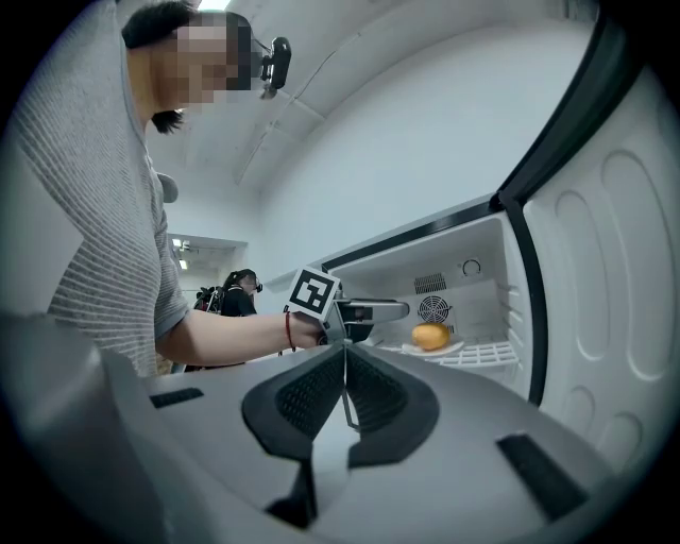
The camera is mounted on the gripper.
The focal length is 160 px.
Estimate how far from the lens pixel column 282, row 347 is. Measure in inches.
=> ~9.2 in
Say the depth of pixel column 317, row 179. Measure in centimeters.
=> ~146.1 cm
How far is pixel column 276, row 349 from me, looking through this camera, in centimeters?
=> ~23.1 cm
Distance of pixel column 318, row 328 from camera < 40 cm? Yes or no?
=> yes
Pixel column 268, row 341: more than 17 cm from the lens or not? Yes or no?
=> yes
